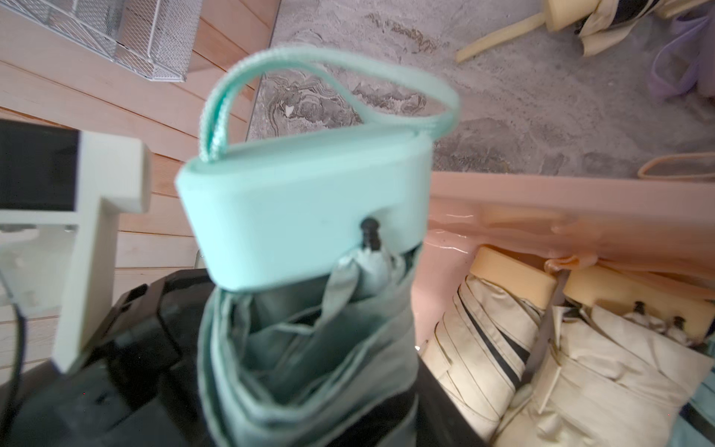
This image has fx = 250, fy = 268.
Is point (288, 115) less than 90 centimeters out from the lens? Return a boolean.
True
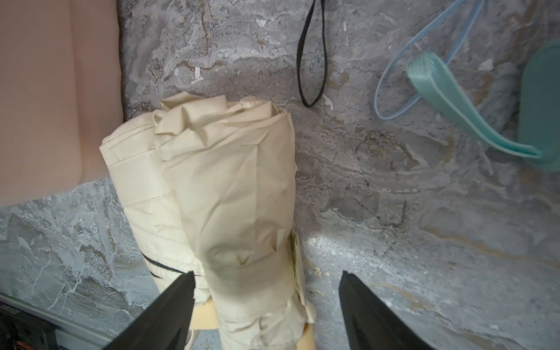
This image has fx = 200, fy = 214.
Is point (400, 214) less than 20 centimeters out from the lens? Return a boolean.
True
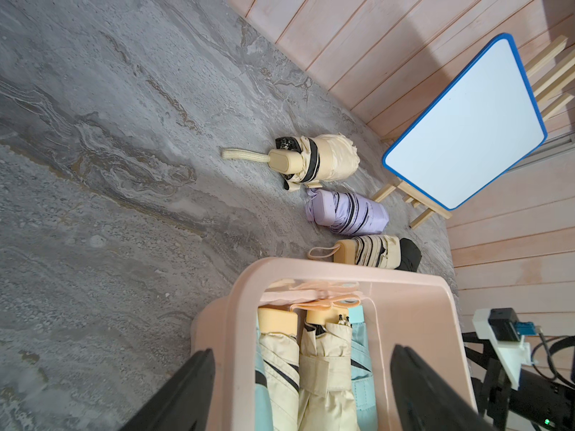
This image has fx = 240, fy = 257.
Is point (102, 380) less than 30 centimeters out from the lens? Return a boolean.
True
